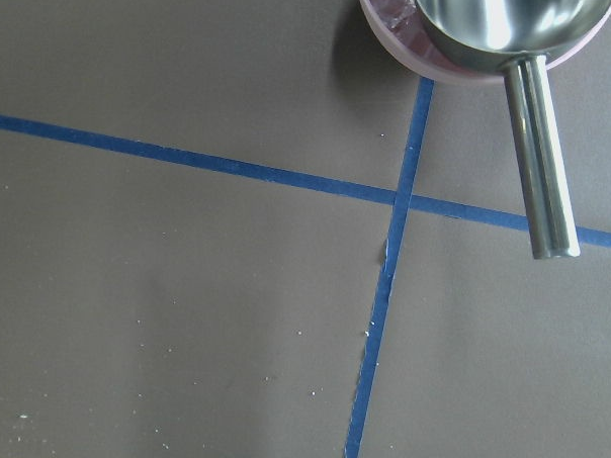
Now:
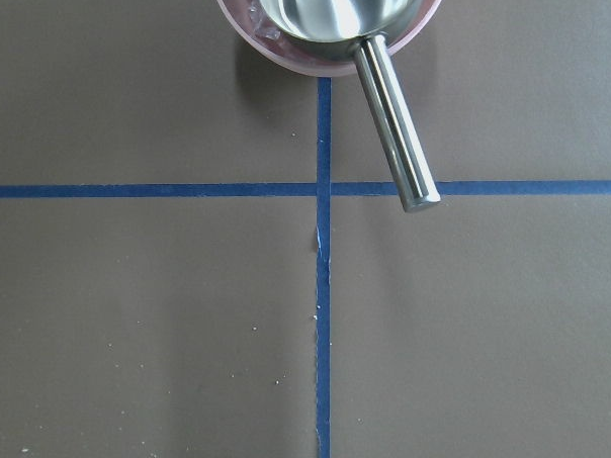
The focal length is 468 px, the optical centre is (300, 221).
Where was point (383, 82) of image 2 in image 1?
[538, 112]
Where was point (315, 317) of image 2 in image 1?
[366, 334]
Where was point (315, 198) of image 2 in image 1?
[391, 208]
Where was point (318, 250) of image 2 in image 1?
[383, 263]
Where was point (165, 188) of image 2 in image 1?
[230, 164]
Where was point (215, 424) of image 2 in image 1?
[239, 424]
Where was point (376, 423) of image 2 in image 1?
[408, 453]
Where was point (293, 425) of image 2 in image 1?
[321, 440]
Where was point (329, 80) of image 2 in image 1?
[432, 83]
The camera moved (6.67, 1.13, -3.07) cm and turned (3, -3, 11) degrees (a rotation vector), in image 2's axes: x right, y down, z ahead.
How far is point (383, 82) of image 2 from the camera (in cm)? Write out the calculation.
In image 1: (538, 112)
Lens distortion: small
With the camera's turn undone = (538, 112) rotated by (-3, 3, -11) degrees = (543, 89)
Parallax in x = 543 − 383 = 160 px
Pixels from centre = 543 − 300 = 243 px
Depth = (focal length × move right − pixels from centre × move ahead) ÷ parallax = (468 × 6.67 − 243 × (-3.07)) ÷ 160 = (3121.56 − (-746.01)) ÷ 160 = 3867.57 ÷ 160 = 24.2 cm
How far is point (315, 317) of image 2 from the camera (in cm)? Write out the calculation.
In image 1: (366, 334)
Lens distortion: small
With the camera's turn undone = (366, 334) rotated by (-3, 3, -11) degrees = (415, 344)
Parallax in x = 415 − 315 = 100 px
Pixels from centre = 415 − 300 = 115 px
Depth = (focal length × move right − pixels from centre × move ahead) ÷ parallax = (468 × 6.67 − 115 × (-3.07)) ÷ 100 = (3121.56 − (-353.05)) ÷ 100 = 3474.61 ÷ 100 = 34.7 cm
